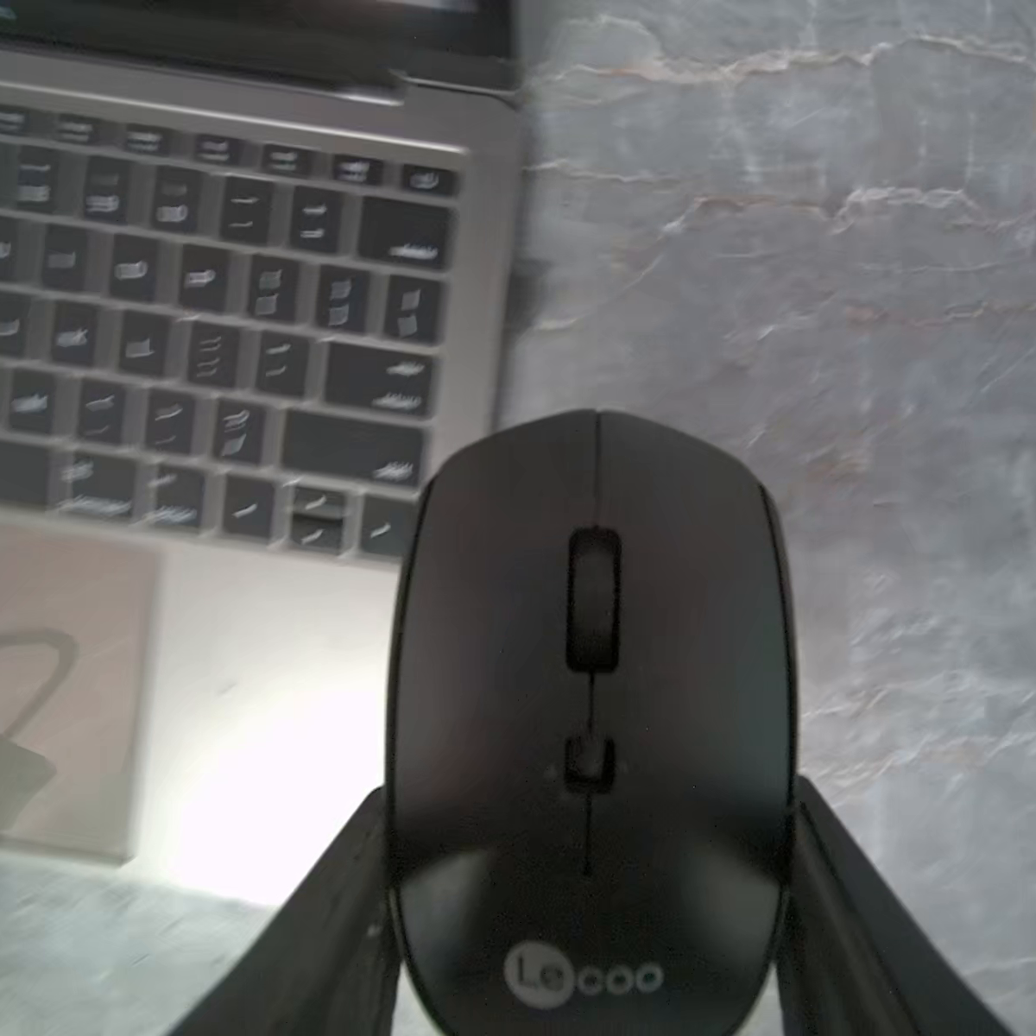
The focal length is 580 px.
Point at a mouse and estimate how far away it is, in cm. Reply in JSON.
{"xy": [594, 717], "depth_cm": 6.9}
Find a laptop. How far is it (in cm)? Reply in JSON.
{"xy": [140, 235], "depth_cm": 15.7}
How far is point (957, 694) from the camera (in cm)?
17.0
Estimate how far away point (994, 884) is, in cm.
17.2
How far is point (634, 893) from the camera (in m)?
0.067
